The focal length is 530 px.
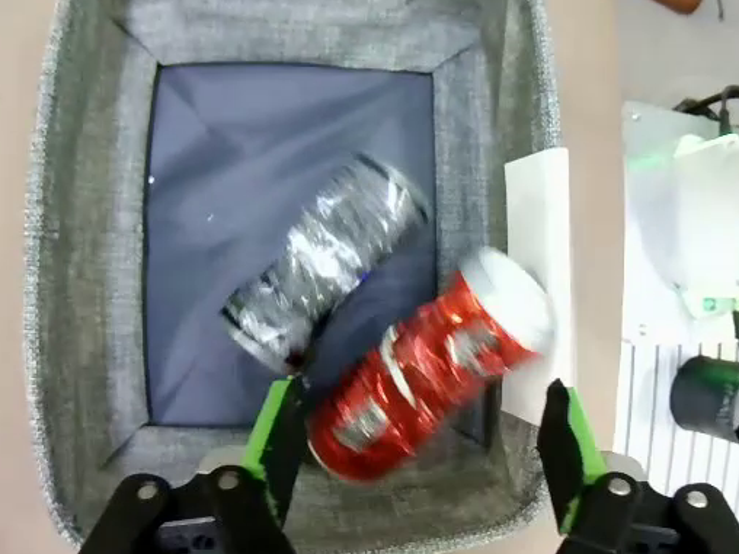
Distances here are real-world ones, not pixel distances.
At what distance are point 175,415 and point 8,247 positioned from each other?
0.432 ft

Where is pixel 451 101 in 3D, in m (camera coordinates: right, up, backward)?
(0.047, 0.101, -0.288)

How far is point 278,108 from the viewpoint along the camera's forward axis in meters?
0.287

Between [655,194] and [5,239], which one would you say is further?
[655,194]

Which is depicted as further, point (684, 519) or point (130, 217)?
point (130, 217)

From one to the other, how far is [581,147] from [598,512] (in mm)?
289

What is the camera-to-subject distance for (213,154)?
11.01 inches

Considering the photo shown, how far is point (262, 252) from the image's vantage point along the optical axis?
0.284 m

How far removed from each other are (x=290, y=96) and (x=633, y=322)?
294 millimetres

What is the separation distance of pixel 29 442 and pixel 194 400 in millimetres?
97

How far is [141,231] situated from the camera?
0.270 metres

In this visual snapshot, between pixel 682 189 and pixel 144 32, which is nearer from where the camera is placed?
pixel 144 32

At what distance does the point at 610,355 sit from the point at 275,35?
11.13 inches

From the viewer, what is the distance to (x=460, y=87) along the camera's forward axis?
0.282 meters

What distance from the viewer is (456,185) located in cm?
28.3

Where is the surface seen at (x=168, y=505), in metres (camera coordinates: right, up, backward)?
(-0.041, -0.046, -0.095)

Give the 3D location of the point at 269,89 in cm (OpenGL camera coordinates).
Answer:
(-5.7, 10.8, -28.7)

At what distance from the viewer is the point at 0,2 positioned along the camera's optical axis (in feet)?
0.812

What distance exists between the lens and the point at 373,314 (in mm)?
291

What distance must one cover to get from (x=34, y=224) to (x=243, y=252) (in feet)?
0.404

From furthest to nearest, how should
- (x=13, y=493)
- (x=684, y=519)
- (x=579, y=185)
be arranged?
(x=579, y=185) → (x=13, y=493) → (x=684, y=519)

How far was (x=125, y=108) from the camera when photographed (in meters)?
0.253

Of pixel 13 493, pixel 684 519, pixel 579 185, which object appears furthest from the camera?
pixel 579 185
